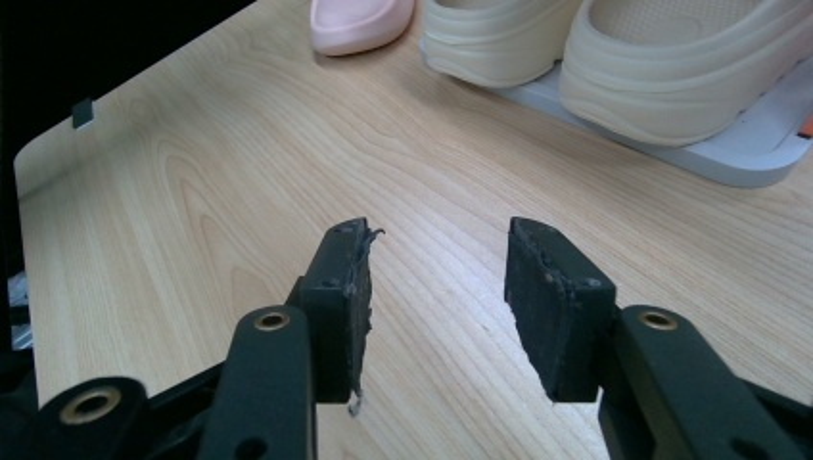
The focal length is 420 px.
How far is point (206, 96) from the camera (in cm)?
37.2
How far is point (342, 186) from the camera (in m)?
0.26
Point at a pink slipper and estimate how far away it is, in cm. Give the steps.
Location: (353, 23)
Edges: (311, 27), (405, 27)
Size in pixels = 405 - 311 = 94 px
Actual size ≈ 7.6 cm
Depth = focal length · actual size / size in pixels = 420 · 7.6 / 94 = 34.0 cm
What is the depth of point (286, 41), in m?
0.39
